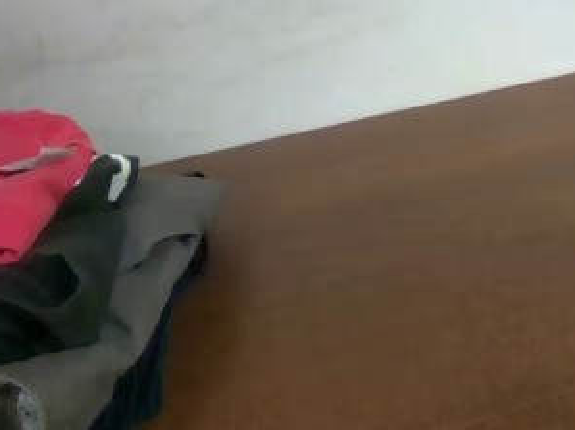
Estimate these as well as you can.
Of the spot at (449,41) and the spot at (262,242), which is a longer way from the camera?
The spot at (449,41)
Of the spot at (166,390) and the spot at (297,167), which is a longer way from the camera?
The spot at (297,167)
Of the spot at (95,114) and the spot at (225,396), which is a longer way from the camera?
The spot at (95,114)
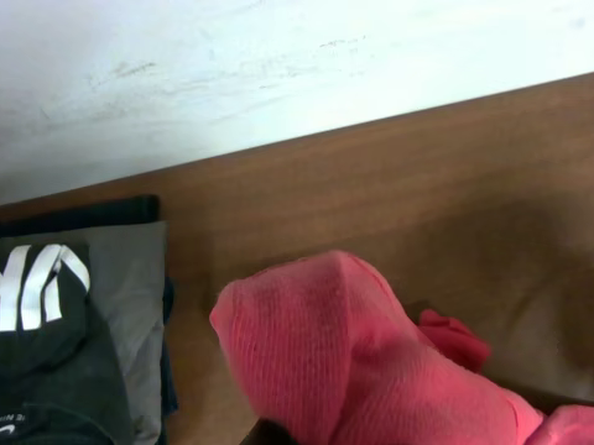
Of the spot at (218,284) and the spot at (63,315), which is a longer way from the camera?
The spot at (218,284)
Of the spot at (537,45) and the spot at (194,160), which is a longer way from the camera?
The spot at (194,160)
